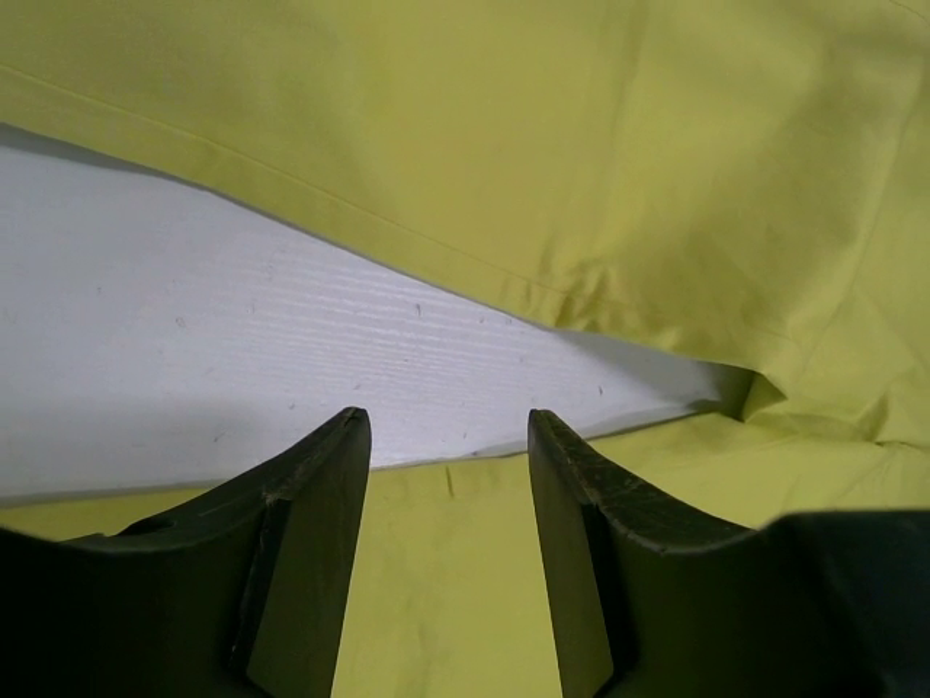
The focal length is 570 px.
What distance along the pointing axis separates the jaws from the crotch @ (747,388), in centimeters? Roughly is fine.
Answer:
Approximately 11cm.
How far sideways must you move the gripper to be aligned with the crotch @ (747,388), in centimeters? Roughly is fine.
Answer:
17cm right, roughly.
